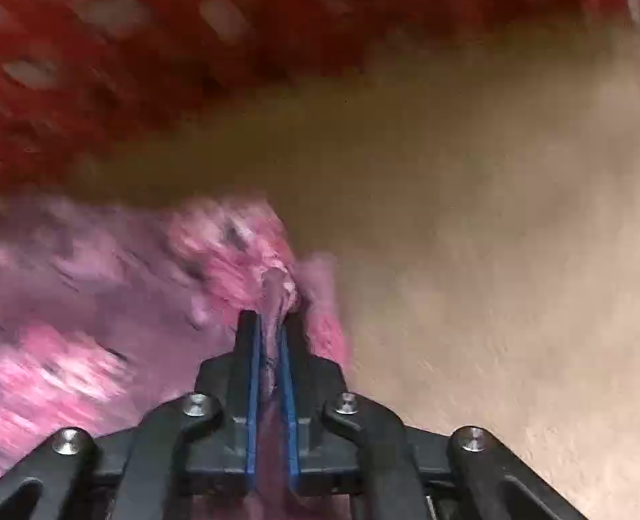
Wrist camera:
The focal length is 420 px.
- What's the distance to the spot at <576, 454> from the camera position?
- 8.8 cm.
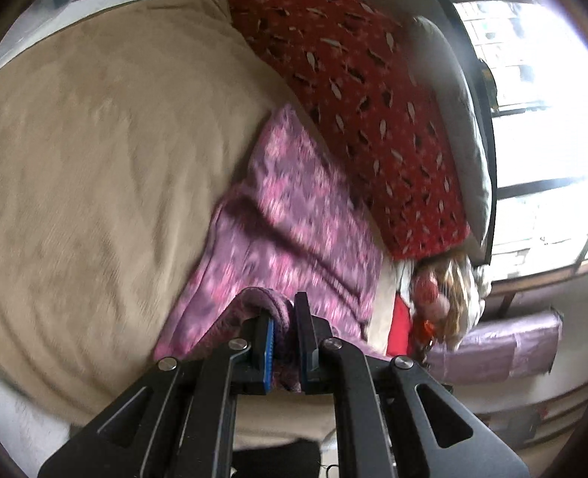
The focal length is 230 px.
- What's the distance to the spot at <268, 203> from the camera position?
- 24.0 cm.
